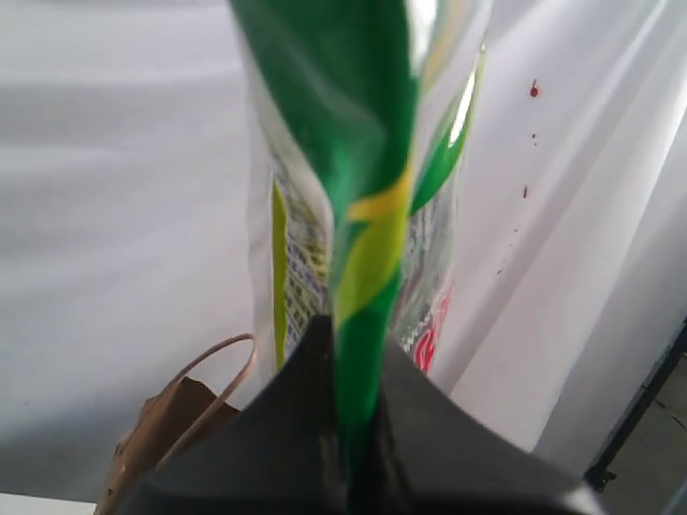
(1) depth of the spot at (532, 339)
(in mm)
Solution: 757 mm
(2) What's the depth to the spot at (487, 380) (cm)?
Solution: 78.8 cm
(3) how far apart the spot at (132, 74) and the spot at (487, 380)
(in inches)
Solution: 24.6 in
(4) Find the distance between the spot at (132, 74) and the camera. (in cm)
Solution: 55.0 cm
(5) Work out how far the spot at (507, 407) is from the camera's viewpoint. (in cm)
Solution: 78.9 cm
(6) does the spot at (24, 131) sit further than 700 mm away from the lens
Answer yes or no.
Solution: No
